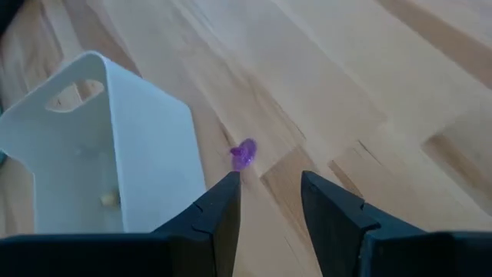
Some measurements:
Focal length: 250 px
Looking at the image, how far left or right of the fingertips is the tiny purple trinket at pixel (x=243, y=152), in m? left by 0.016
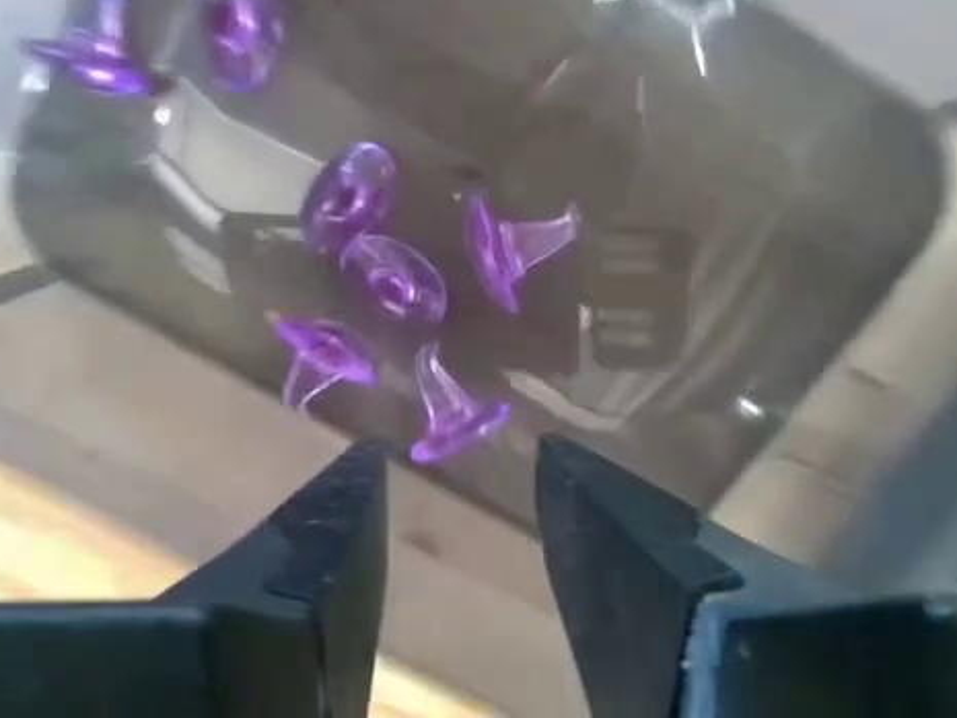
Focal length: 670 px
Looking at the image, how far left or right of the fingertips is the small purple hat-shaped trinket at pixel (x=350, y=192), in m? left by 0.023
